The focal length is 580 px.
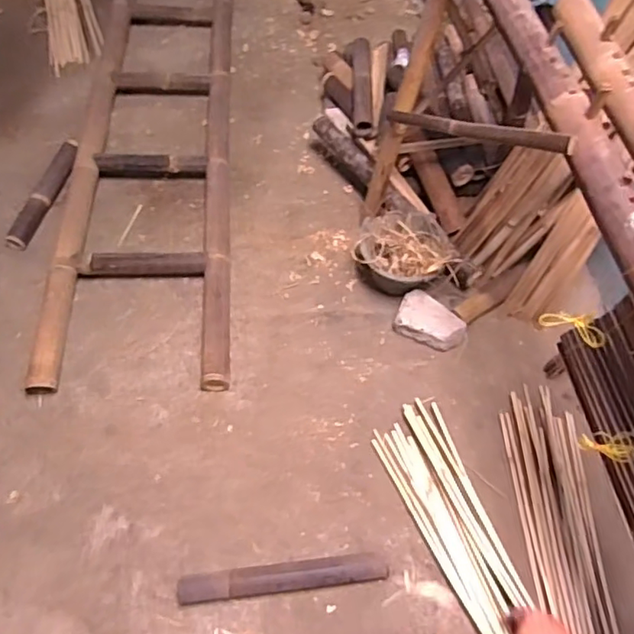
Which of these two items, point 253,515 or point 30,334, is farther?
point 30,334

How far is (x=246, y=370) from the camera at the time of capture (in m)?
1.650

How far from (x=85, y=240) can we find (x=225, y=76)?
2.751 feet

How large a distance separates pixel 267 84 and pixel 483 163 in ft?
2.885

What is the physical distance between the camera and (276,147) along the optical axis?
2.044m

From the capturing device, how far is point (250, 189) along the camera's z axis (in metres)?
1.940

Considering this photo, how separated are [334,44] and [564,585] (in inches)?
78.49

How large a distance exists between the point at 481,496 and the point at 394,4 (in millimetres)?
2000

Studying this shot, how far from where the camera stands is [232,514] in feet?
4.844

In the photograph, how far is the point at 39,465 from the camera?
1.508 meters

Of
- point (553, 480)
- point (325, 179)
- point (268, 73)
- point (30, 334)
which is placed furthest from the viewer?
point (268, 73)

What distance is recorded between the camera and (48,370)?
159.9cm

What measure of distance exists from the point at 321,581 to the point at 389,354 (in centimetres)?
64.4

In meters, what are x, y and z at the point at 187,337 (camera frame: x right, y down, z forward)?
(-0.381, 0.060, 1.706)

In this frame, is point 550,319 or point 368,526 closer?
point 550,319

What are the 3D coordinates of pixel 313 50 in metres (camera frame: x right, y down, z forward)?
(-0.014, -1.058, 2.297)

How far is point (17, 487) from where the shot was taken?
147.2 cm

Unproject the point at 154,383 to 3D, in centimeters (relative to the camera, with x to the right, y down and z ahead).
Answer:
(-45.5, 18.8, 162.6)

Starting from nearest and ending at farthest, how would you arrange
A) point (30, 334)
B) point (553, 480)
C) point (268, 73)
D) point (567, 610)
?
1. point (567, 610)
2. point (553, 480)
3. point (30, 334)
4. point (268, 73)

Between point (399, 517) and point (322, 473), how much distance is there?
226mm

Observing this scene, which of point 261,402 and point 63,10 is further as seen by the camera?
point 63,10

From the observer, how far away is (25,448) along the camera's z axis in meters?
1.531

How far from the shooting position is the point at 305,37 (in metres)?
2.319
